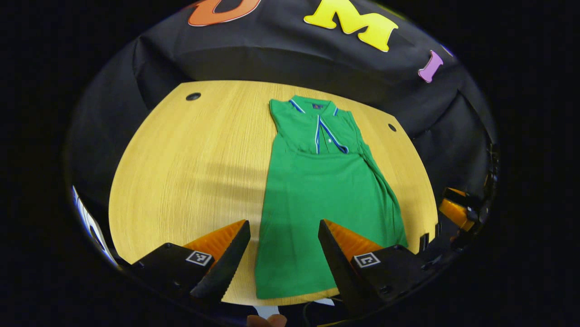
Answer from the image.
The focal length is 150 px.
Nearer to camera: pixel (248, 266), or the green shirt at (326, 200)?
Pixel (248, 266)
